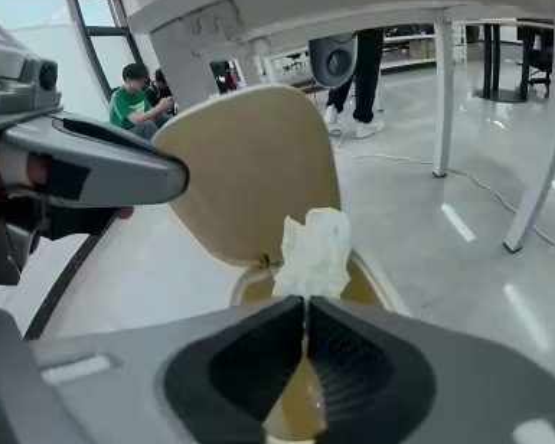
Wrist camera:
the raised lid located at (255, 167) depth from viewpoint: 215 millimeters
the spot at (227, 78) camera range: 4332 millimeters
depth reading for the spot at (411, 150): 1114 millimeters
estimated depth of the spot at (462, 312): 478 millimeters
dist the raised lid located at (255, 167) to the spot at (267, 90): 77 millimeters
